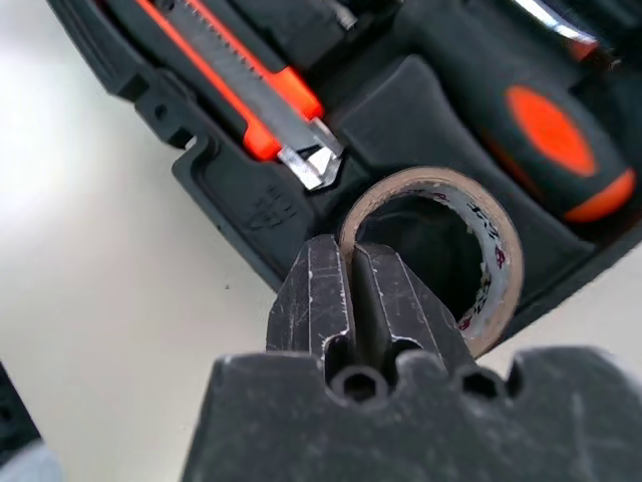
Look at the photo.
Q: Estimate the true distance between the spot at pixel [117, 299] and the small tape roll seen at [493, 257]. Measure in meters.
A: Approximately 0.137 m.
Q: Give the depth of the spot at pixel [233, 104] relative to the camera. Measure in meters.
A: Approximately 0.128 m.
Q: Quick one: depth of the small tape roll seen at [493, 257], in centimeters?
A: Approximately 11.0 cm.
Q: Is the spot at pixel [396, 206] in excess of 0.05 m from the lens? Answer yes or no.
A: Yes.
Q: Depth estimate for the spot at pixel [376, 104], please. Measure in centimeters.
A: Approximately 12.2 cm.
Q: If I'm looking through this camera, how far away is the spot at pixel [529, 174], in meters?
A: Approximately 0.113 m.
